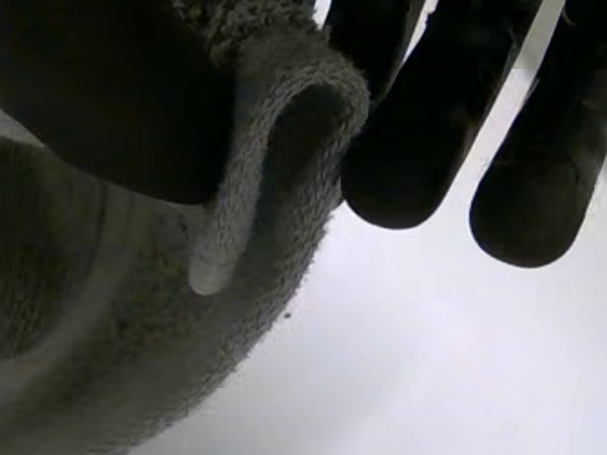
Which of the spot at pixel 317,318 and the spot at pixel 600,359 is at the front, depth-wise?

The spot at pixel 317,318.

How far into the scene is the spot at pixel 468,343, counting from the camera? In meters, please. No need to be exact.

0.42 m.

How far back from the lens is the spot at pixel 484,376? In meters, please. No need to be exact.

0.41 m.

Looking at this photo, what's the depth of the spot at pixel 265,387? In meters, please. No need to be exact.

0.31 m.

